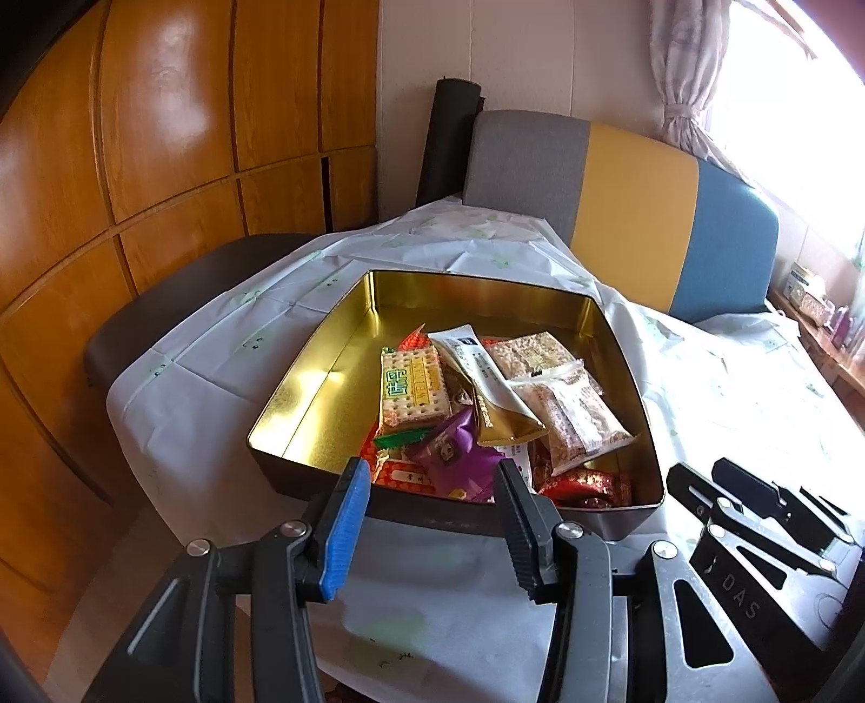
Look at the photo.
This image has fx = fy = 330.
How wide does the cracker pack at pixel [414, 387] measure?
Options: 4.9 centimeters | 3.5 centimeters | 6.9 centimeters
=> 4.9 centimeters
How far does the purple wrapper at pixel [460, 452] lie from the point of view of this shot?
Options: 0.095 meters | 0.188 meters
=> 0.188 meters
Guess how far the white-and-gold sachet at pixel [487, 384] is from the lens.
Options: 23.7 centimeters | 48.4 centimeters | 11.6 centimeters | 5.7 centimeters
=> 23.7 centimeters
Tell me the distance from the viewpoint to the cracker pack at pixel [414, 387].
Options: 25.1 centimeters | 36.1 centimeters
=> 25.1 centimeters
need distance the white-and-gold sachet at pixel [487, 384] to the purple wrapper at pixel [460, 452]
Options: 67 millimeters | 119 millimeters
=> 67 millimeters
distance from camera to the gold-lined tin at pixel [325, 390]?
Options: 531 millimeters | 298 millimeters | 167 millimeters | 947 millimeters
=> 298 millimeters
